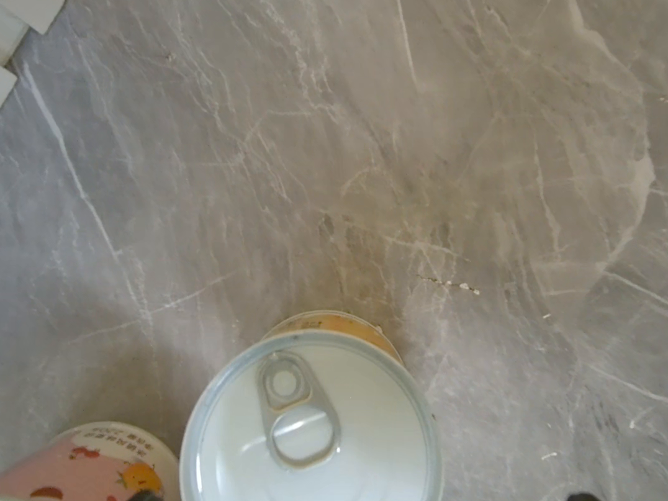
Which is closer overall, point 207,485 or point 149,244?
point 207,485

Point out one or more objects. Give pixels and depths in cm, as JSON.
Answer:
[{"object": "orange-label can", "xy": [308, 460], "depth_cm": 11.8}]

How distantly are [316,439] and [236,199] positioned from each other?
4.04 inches

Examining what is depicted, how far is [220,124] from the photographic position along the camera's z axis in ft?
0.60

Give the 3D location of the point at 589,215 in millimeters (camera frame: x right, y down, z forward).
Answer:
(113, -14, 179)

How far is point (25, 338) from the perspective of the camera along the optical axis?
0.18 metres

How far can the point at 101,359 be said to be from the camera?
0.18 metres

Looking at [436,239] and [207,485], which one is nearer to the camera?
[207,485]

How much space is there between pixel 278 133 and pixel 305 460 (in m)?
0.12

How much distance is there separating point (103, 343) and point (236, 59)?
0.13 m

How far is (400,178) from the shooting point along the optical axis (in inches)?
7.15

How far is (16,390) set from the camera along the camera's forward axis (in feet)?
0.59

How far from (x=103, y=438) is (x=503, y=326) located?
0.17 m

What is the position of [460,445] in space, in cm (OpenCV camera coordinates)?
(5.6, 8.0, 17.4)

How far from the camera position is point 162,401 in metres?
0.18

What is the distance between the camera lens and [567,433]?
6.82 inches

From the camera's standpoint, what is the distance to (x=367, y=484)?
4.59 inches
